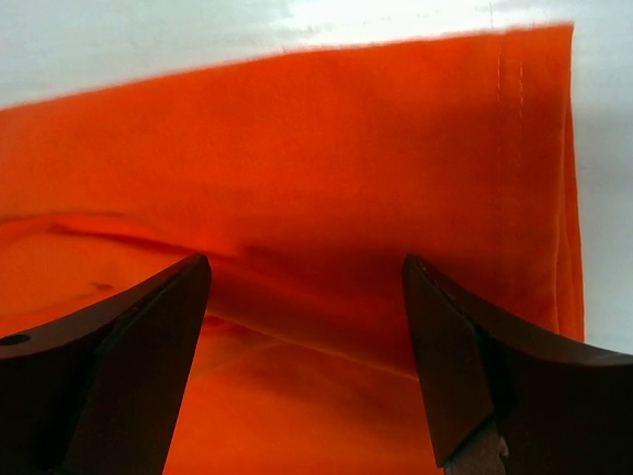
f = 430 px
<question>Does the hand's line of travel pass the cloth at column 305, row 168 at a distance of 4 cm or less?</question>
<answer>Yes</answer>
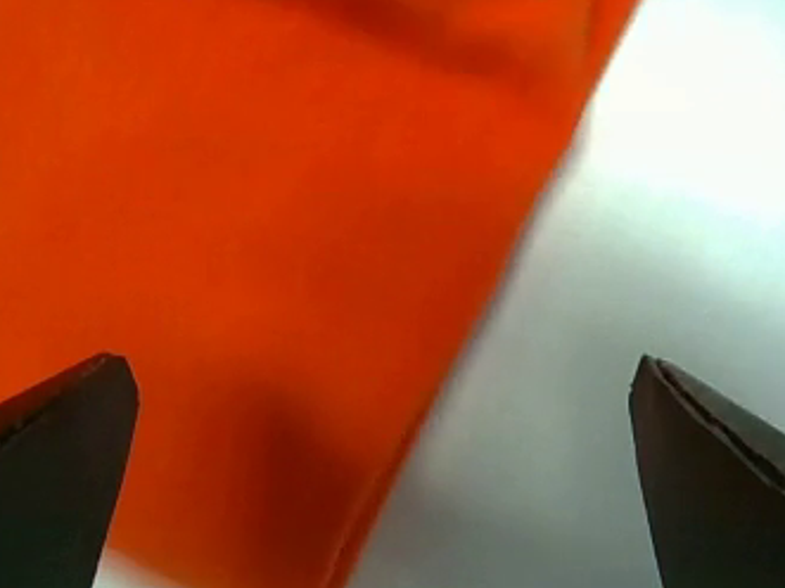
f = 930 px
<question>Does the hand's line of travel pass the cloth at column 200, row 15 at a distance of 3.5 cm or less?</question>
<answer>No</answer>
